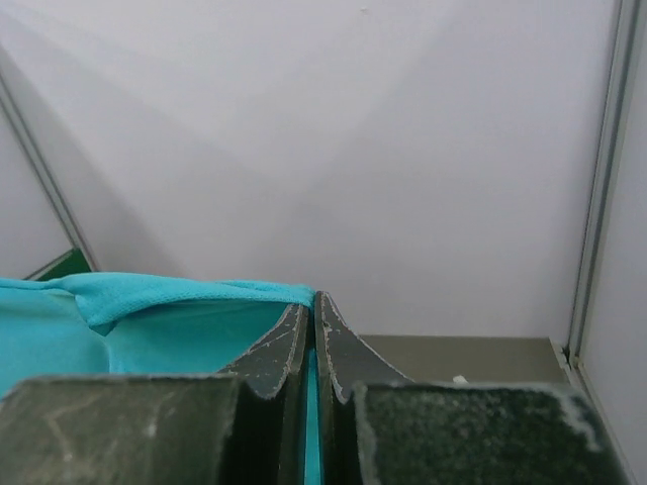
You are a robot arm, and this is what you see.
**point (407, 200) further than 20 in from cam**
Yes.

**Is it more than 60 in from the camera to point (417, 71)?**
No.

**Depth order question: does point (604, 314) come after point (80, 184) going away from the camera?**
No.

**Calculate the distance from point (446, 164) to point (417, 71). (Unit: inches) No need to be exact. Leave out the unit.**
7

**Estimate how far from the lens point (446, 164) is. (Unit: inches) No need to be exact. Leave out the unit.**
30

**How far does point (155, 133) lie from the point of view of this shot? (Unit: inches) No need to be exact. Leave out the unit.**
34

**Could you work out the distance between point (155, 133) and point (407, 200)? (Unit: inches) No need to be exact. Leave out the unit.**
22

